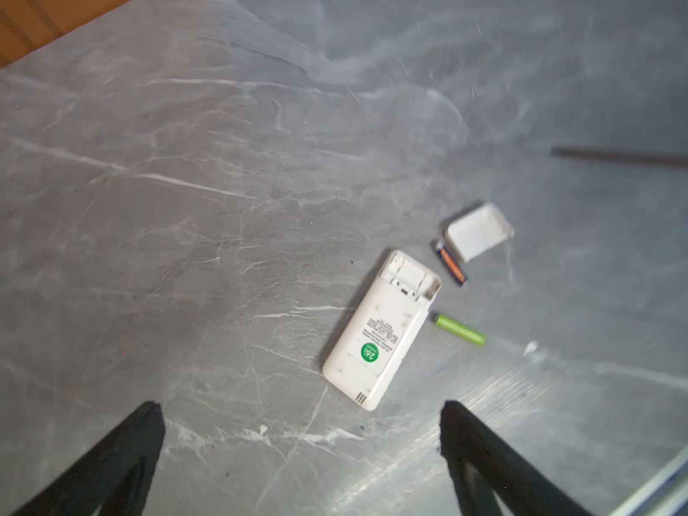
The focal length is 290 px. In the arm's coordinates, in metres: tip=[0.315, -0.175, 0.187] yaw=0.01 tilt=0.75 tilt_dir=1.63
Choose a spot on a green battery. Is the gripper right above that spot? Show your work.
Green battery: pixel (445, 323)
Spot straight below the gripper: (308, 370)
Gap right in the picture ≈ 0.124 m
Gap up in the picture ≈ 0.037 m
Picture right, in the arm's axes = (cos(yaw), sin(yaw)) = (cos(0.01), sin(0.01)) = (1.000, 0.010)
Picture up, in the arm's axes = (-sin(yaw), cos(yaw)) = (-0.010, 1.000)
Move = gap right * picture right + gap up * picture up = 0.124 * (1.000, 0.010) + 0.037 * (-0.010, 1.000) = (0.124, 0.038) m
Goal = tip + move = (0.315, -0.175) + (0.124, 0.038) = (0.439, -0.137) m
Distance to move = sqrt(0.124^2 + 0.038^2) = 0.130 m
Lined up (within 0.02 m)? 0.130 >= 0.02, so no
